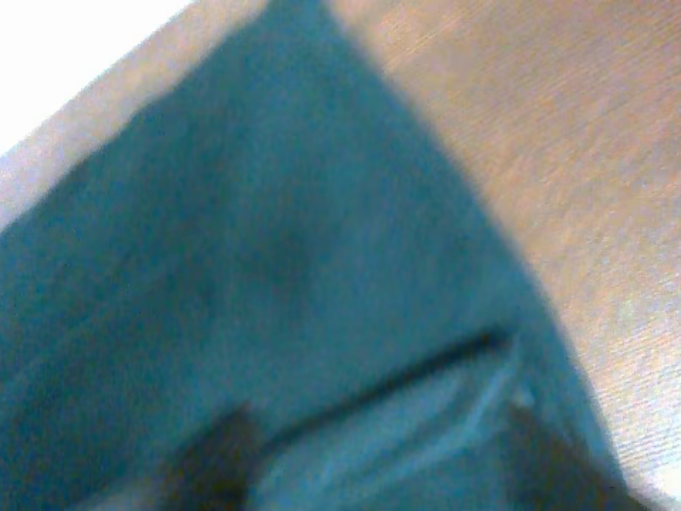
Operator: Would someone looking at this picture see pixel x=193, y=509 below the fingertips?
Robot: Yes
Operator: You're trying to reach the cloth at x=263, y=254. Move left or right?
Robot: Left
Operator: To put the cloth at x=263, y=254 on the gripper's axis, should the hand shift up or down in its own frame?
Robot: Down
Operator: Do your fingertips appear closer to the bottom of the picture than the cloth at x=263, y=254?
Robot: Yes
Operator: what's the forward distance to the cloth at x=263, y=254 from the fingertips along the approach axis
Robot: Approx. 186 mm
